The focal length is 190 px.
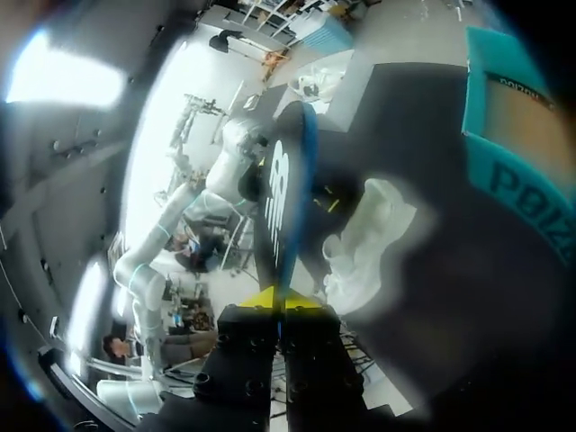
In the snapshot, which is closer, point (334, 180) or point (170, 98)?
point (334, 180)

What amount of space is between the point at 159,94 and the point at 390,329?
490.6 centimetres

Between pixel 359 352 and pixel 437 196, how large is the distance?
1.043 meters

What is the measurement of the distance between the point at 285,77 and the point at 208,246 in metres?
3.494

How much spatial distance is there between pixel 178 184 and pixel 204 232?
897 millimetres

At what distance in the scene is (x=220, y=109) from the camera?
1.445 meters

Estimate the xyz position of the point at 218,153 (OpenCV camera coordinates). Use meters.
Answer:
(-1.556, -1.574, 4.263)

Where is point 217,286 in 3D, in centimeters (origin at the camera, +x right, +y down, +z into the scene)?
(-136.0, 143.6, 364.9)

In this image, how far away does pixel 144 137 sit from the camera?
10.352 ft

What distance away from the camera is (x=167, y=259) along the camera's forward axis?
4495 mm

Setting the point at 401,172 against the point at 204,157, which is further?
the point at 204,157

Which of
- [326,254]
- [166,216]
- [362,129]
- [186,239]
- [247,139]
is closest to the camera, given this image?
[326,254]

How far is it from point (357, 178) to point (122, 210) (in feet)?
17.088

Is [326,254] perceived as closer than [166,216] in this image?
Yes

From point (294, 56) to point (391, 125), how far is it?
167.39 inches

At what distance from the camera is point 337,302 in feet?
1.149

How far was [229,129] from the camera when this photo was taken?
0.407m

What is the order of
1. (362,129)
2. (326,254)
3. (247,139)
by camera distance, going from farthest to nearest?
1. (362,129)
2. (247,139)
3. (326,254)

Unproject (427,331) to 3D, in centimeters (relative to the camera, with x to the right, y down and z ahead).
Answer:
(26.1, 20.4, 21.9)

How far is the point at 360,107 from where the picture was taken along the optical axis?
46.5cm

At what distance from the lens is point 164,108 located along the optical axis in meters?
3.102

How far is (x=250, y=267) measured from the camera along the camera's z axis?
2.521 m

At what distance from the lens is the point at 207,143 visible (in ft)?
13.158
